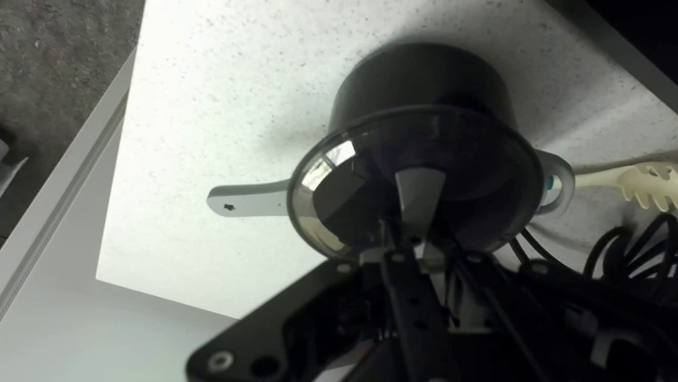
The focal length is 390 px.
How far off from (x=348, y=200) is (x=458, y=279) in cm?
6.1

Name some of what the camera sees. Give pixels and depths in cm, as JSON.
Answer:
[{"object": "black pot", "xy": [421, 75], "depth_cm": 17.7}]

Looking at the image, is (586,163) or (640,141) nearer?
(640,141)

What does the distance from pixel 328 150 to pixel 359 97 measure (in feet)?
0.14

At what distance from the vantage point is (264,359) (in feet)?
0.28

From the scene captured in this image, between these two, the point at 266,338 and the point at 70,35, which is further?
the point at 70,35

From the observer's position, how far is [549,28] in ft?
0.65

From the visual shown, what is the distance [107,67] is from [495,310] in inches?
62.99

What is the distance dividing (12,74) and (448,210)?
1.84 m

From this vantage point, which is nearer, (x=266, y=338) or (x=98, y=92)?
(x=266, y=338)

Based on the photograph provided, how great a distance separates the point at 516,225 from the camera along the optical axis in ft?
0.57

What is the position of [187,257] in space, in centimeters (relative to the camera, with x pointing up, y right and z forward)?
(-8.4, -19.8, 50.2)

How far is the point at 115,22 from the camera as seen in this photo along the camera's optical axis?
1221 millimetres

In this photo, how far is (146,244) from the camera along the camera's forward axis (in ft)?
1.58

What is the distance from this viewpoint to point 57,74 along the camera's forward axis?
1.42 meters

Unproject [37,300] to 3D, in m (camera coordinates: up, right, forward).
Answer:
(-0.176, -0.492, 0.631)

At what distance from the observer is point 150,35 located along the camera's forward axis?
228 mm

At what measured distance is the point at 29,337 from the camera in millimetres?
606
